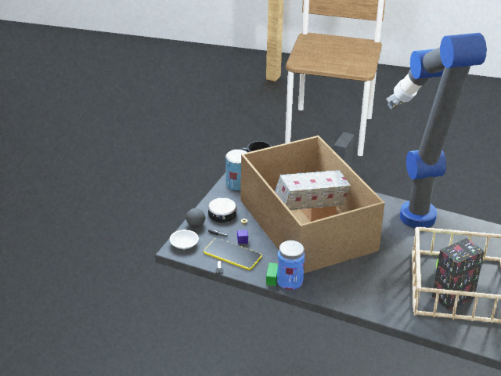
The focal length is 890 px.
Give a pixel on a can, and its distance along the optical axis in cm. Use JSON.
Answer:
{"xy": [222, 210], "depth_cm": 262.8}

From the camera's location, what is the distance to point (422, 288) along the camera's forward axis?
89.39 inches

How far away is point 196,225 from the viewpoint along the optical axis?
101.90 inches

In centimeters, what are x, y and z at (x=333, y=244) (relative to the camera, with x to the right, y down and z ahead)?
(22.9, 15.3, 244.2)

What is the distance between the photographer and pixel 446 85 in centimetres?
229.3

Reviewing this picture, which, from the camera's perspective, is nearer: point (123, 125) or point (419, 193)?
point (419, 193)

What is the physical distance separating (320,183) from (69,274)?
1625mm

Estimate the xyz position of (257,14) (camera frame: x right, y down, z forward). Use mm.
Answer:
(40, -1053, 5412)

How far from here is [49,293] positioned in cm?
368.2

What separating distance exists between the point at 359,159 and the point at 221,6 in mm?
1505

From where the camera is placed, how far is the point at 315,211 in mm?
2621

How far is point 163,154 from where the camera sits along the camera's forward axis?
455.1 cm

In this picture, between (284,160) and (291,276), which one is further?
(284,160)

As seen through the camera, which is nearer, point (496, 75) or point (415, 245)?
point (415, 245)

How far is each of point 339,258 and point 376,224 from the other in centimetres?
13.9

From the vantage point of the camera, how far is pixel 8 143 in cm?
461.4

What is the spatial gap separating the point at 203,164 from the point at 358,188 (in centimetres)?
201.1

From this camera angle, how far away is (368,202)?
99.07 inches
